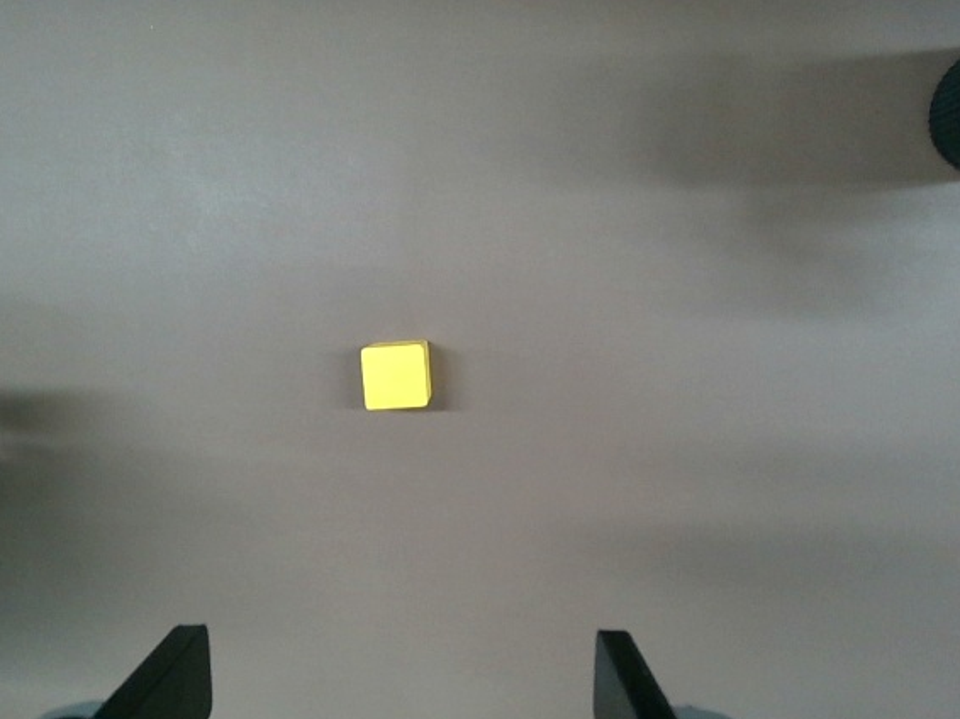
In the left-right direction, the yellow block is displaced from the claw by 28 mm to the left.
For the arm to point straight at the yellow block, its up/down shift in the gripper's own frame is 41 mm up.
